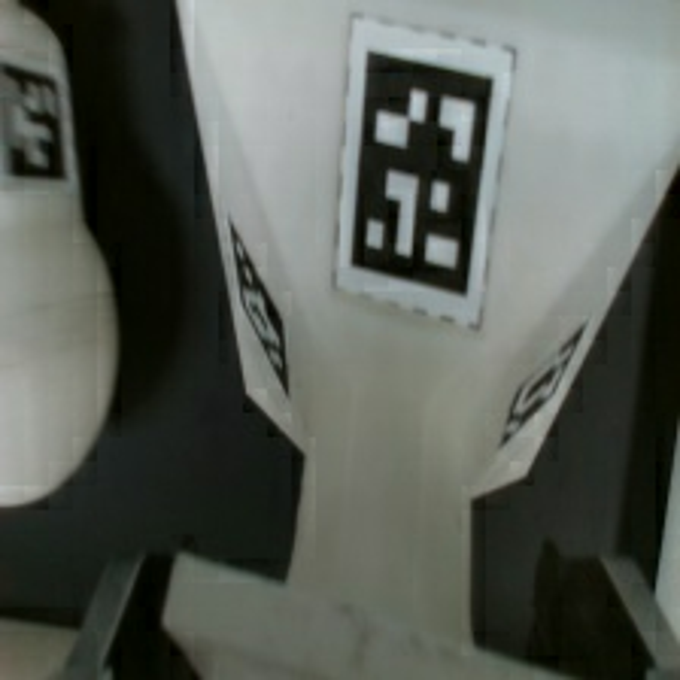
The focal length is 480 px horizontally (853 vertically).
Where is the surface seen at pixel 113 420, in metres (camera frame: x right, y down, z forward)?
(-0.095, 0.020, 0.198)

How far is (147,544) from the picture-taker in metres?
0.205

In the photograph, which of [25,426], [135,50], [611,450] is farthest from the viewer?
[611,450]

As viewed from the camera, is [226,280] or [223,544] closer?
[226,280]

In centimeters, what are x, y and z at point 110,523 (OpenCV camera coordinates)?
(-9.9, 4.5, 20.4)

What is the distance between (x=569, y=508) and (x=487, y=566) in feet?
0.121

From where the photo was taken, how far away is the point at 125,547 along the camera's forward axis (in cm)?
20.5

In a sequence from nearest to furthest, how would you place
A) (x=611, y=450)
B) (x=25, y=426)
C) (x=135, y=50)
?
(x=25, y=426) < (x=135, y=50) < (x=611, y=450)

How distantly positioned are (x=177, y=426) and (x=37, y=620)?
0.081 meters

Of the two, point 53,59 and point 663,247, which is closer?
point 53,59

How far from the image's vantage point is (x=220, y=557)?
0.677ft

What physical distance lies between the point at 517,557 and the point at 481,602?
1.9cm

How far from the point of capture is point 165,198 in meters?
0.187

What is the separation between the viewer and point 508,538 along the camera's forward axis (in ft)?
0.676

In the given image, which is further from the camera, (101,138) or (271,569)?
(271,569)

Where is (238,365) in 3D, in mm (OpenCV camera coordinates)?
(-44, 7, 196)

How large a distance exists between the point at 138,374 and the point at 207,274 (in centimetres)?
3.8

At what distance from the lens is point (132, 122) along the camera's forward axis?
18.4cm

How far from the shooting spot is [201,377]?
0.644 feet

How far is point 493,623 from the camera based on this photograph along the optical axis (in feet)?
0.691

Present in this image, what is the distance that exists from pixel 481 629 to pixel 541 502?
4.1 centimetres

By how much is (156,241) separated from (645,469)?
0.681 feet

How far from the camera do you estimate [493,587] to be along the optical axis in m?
0.209
